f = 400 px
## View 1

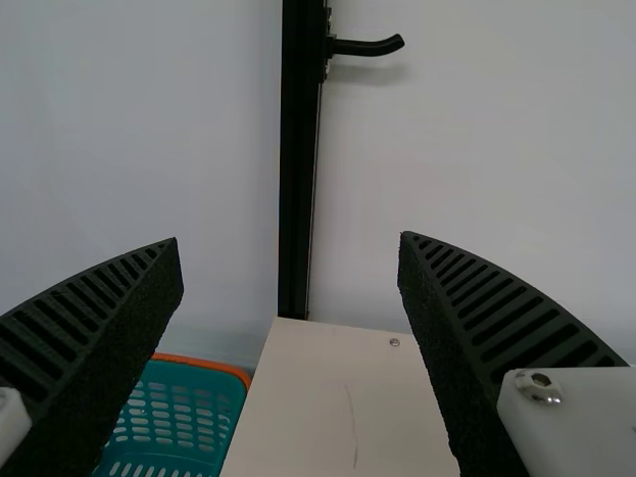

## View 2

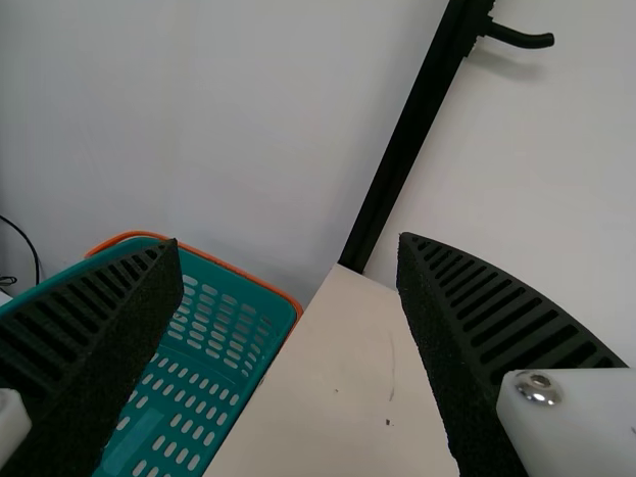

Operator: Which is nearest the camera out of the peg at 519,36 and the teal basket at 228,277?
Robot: the peg
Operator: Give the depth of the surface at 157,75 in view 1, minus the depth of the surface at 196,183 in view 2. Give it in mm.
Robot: -199 mm
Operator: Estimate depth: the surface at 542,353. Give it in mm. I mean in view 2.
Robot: 79 mm
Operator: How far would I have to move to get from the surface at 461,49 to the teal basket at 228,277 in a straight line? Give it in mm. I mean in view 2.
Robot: 422 mm
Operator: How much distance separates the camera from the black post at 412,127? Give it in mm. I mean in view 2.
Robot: 490 mm
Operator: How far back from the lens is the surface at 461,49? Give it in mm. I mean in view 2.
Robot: 441 mm
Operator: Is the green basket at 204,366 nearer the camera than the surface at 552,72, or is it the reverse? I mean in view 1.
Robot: the surface at 552,72
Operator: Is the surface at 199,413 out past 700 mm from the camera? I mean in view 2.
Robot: no
